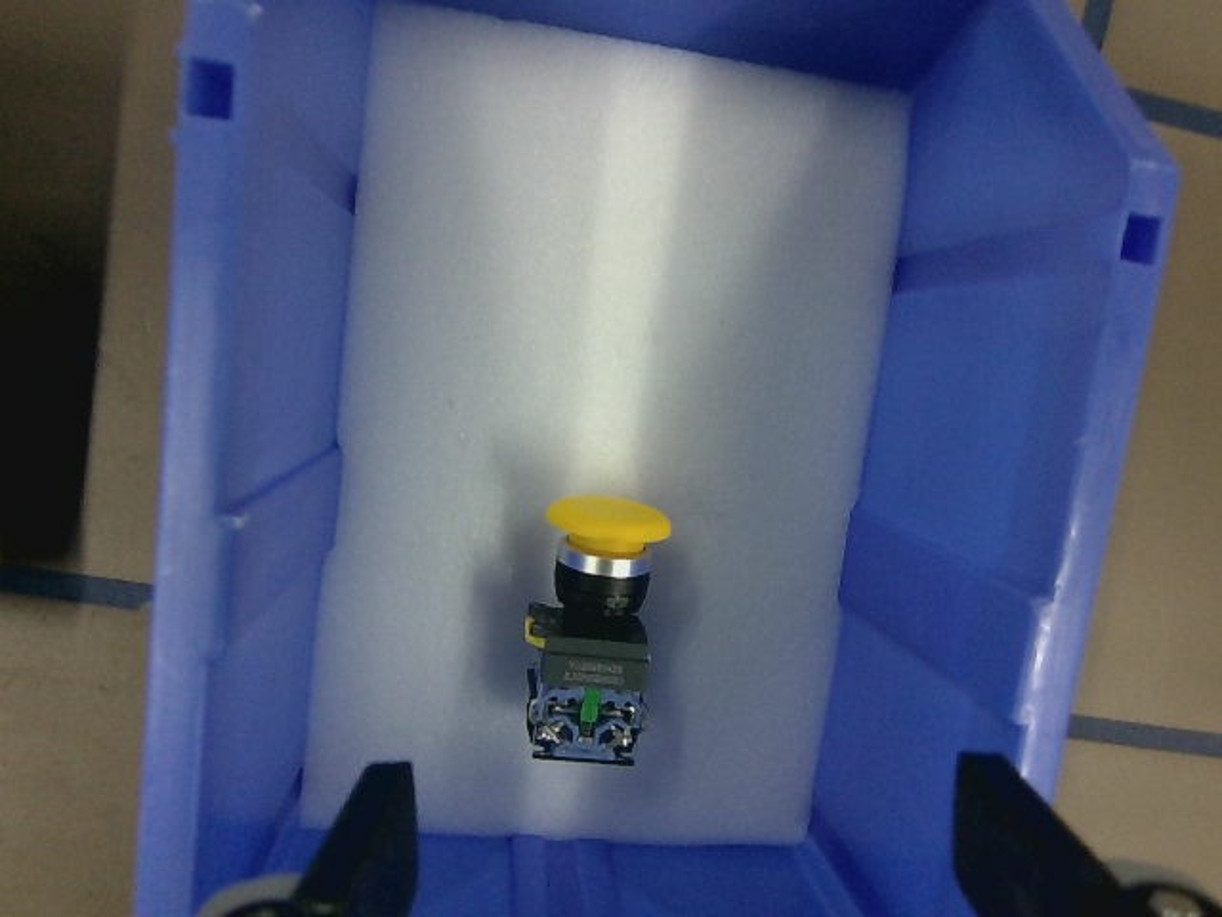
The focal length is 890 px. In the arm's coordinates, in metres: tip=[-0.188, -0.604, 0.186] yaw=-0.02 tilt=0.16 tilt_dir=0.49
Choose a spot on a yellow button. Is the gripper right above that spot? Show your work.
Yellow button: pixel (602, 619)
Spot straight below the gripper: (604, 638)
Gap right in the picture ≈ 0.000 m
Gap up in the picture ≈ 0.005 m
Picture right, in the arm's axes = (cos(yaw), sin(yaw)) = (cos(-0.02), sin(-0.02)) = (1.000, -0.020)
Picture up, in the arm's axes = (-sin(yaw), cos(yaw)) = (0.020, 1.000)
Move = gap right × picture right + gap up × picture up = 0.000 × (1.000, -0.020) + 0.005 × (0.020, 1.000) = (0.000, 0.005) m
Goal = tip + move = (-0.188, -0.604) + (0.000, 0.005) = (-0.188, -0.599) m
Distance to move = √(0.000² + 0.005²) = 0.005 m
Lined up (within 0.02 m)? 0.005 < 0.02, so yes
